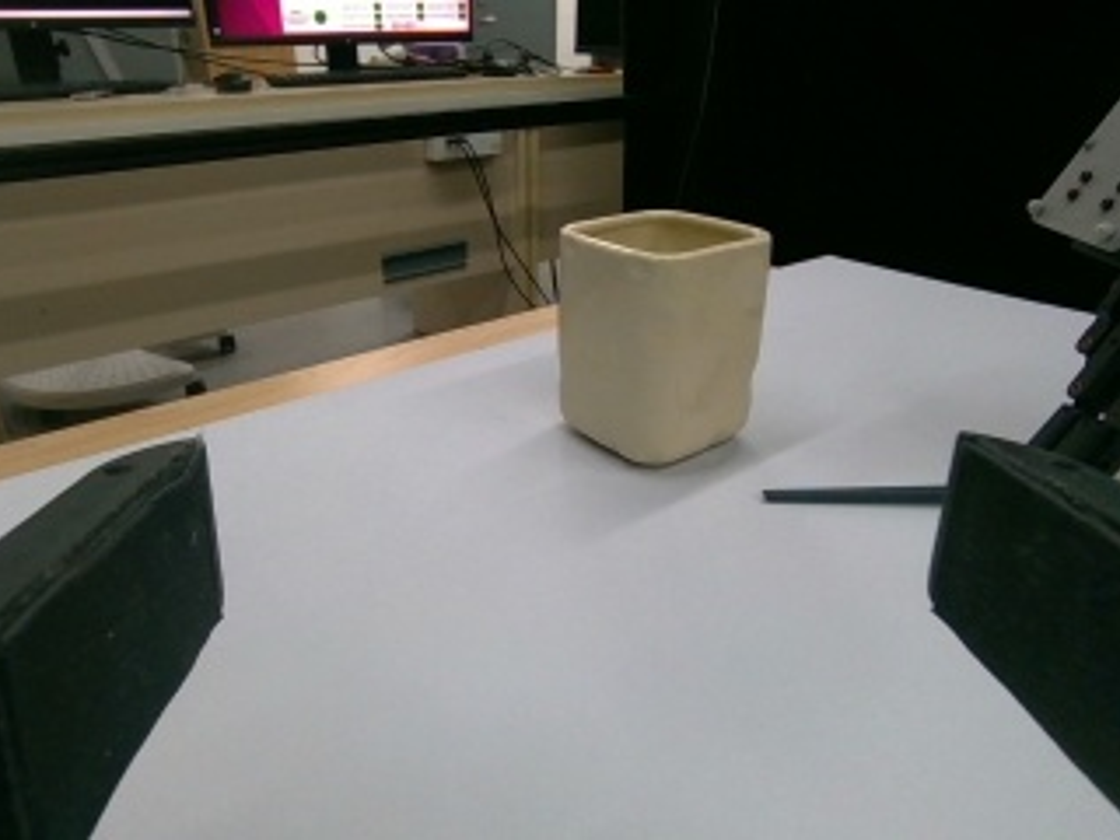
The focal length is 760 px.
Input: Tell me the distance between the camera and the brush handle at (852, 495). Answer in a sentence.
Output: That's 34.3cm.
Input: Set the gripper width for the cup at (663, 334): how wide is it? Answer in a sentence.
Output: It's about 9.8cm across.
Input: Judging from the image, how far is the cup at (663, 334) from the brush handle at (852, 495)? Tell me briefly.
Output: About 11.3cm.
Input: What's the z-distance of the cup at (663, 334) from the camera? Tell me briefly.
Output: Maybe 33.6cm.
